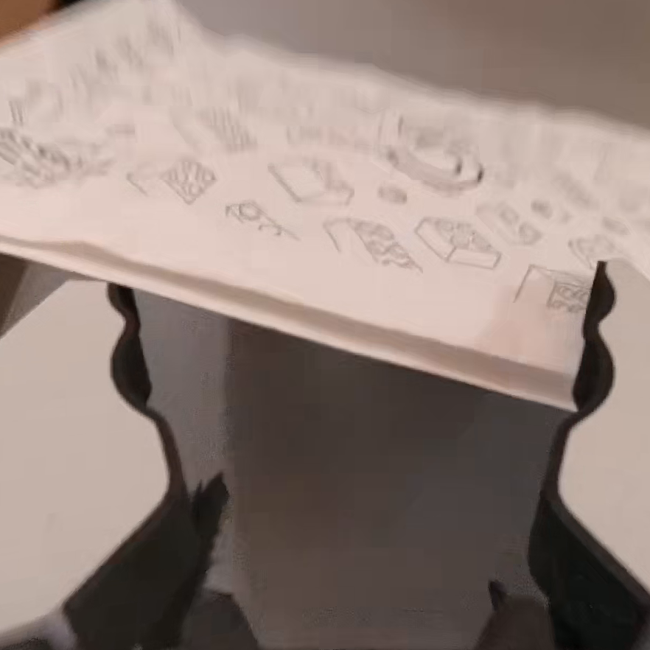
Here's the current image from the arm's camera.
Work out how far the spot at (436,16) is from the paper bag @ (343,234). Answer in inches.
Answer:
6.6 in
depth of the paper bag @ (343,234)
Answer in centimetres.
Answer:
14.3 cm
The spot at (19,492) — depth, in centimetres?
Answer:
7.5 cm
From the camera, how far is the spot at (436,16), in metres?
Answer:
0.254 m
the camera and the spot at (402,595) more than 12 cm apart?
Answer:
yes
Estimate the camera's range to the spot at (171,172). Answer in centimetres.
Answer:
14.9 cm
